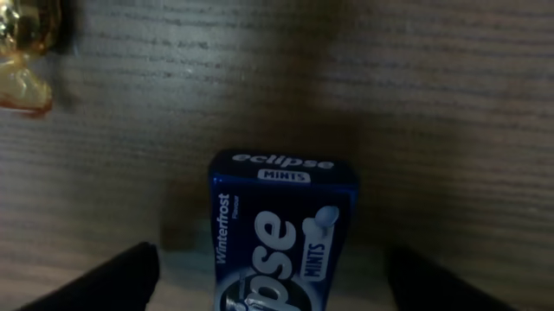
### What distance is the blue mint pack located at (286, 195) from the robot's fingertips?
The gap is 1.5 inches.

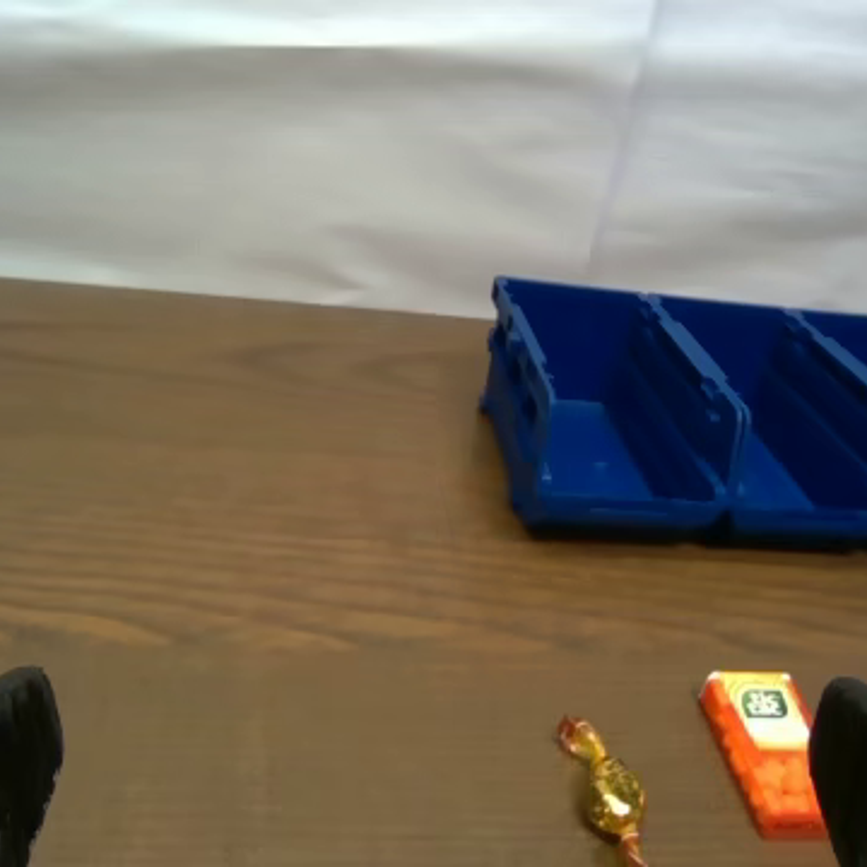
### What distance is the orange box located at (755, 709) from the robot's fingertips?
The gap is 10.1 inches.

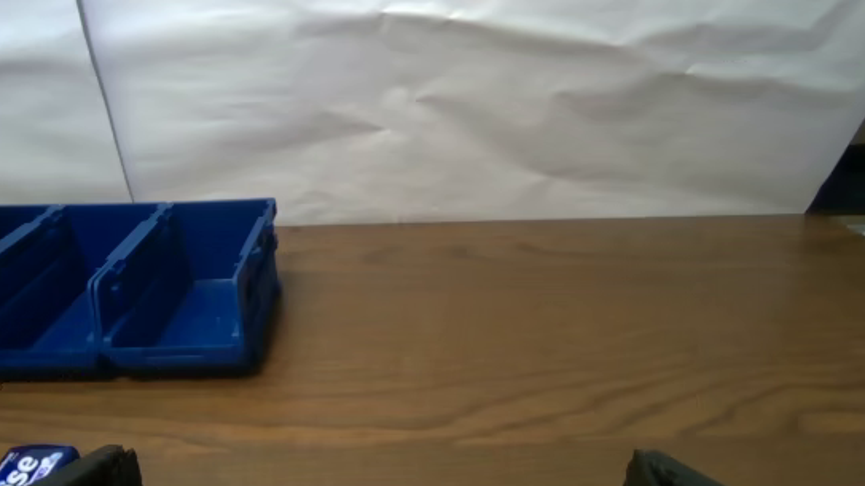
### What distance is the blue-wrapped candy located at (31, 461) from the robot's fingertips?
The gap is 10.9 inches.

